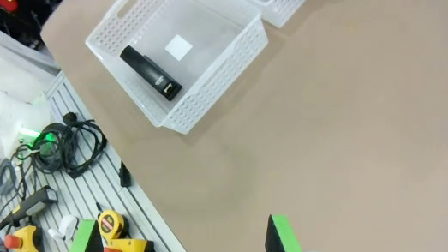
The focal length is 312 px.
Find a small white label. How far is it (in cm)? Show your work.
Position in the image: (179, 47)
Edges: (171, 55), (185, 39)
Apparent span = sqrt((185 - 171)^2 + (55 - 39)^2) = 21 px
Actual span ≈ 3.9 cm
Depth = focal length * actual span / apparent span = 312 * 3.9 / 21 = 57.9 cm
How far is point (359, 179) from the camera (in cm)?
32.9
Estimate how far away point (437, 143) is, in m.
0.28
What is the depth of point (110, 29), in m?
0.58
